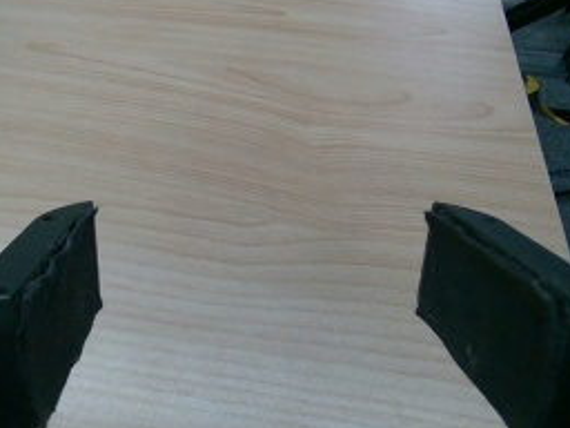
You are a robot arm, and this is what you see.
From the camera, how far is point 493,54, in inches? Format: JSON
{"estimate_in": 11.7}
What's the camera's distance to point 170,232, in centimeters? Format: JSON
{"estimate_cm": 20.3}
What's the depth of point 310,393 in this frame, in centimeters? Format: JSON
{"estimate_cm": 17.6}
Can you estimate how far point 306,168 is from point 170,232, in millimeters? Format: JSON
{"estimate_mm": 72}
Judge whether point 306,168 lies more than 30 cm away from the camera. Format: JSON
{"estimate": false}
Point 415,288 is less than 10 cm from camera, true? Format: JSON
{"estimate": false}
